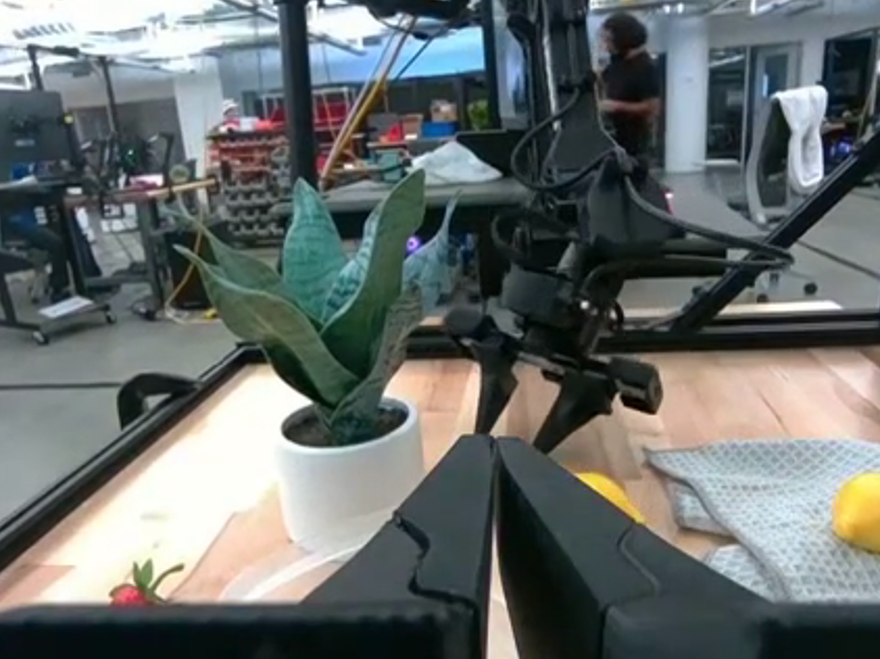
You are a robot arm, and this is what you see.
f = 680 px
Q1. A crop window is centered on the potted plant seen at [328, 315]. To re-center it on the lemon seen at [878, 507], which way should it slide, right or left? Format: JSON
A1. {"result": "right"}

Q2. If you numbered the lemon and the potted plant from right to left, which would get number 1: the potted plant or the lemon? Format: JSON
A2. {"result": "the lemon"}

